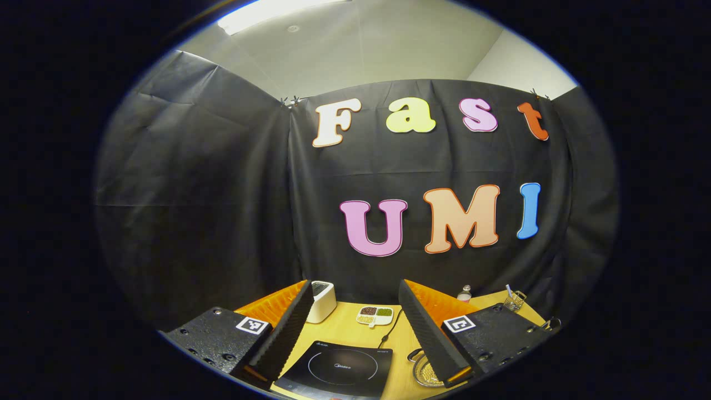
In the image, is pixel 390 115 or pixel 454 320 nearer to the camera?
pixel 454 320

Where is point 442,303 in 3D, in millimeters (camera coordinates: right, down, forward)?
(65, 85, 101)

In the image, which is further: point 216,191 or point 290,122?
point 290,122

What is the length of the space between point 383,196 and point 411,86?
808 millimetres

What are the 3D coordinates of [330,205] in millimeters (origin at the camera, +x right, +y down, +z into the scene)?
(-133, 19, 949)

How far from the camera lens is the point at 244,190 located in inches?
26.91

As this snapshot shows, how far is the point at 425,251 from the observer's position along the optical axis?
76.8 centimetres

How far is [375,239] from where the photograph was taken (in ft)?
2.806

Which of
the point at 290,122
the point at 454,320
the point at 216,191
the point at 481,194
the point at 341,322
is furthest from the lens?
the point at 290,122

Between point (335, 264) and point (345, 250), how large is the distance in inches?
4.48

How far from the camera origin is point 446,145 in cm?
76.3

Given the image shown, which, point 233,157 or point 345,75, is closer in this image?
point 233,157

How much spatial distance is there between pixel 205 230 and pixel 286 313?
2.018ft

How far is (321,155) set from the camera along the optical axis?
3.261ft

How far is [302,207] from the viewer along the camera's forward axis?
3.300ft

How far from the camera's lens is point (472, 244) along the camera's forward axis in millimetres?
696

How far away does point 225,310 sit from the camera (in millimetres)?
67

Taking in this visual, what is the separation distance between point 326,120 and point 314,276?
109.2 centimetres

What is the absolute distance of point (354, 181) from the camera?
0.913 metres

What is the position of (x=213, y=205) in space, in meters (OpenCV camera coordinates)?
(-0.533, 0.011, 0.513)

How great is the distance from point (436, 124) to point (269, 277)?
47.44 inches

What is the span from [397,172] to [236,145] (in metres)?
0.790

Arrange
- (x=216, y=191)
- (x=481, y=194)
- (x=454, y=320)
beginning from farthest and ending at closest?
(x=481, y=194) > (x=216, y=191) > (x=454, y=320)
